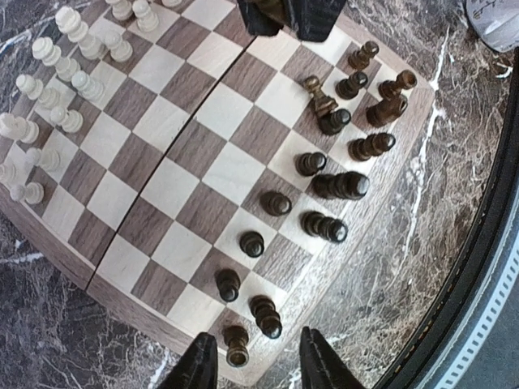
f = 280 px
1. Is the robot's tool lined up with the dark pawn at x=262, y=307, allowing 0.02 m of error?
No.
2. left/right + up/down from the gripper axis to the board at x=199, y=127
Left: 0.038 m, up: 0.056 m.
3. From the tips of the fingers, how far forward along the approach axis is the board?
0.114 m.
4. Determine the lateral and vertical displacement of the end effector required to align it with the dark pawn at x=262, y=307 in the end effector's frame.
Right: 0.003 m, down: 0.044 m.
